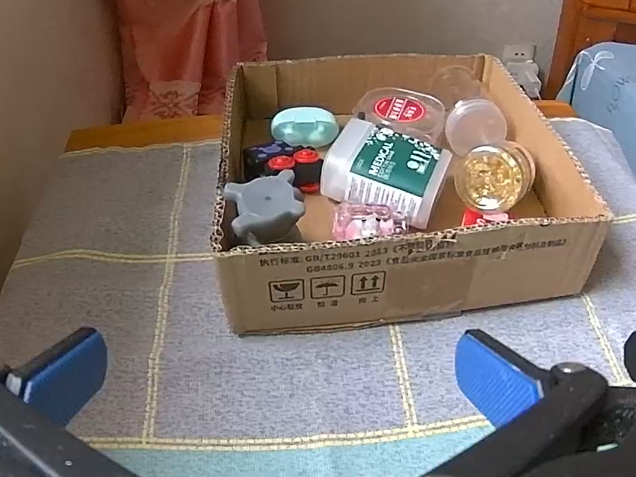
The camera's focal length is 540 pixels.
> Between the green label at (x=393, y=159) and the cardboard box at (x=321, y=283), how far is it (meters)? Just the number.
0.117
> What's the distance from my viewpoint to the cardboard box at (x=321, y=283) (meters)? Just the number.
0.313
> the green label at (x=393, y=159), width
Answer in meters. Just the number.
0.054
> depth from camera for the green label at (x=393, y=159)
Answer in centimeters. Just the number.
38.0
